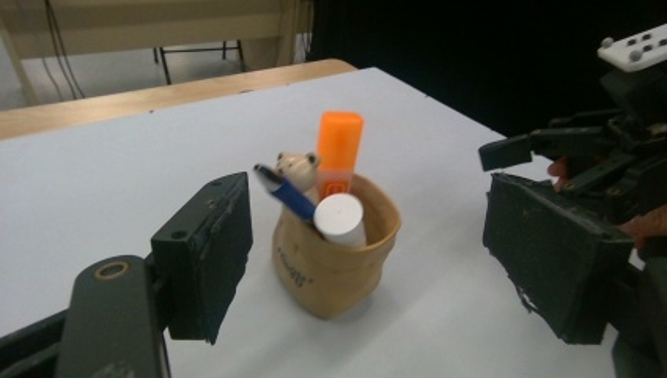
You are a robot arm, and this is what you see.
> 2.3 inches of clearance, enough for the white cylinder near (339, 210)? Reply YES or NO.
YES.
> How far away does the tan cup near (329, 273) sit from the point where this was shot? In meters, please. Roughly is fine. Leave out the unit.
0.21
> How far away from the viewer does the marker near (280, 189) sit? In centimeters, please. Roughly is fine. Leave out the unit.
17
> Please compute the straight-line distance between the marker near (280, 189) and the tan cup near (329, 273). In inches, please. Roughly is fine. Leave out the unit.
3
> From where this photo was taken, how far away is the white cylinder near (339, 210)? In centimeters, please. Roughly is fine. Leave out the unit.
19
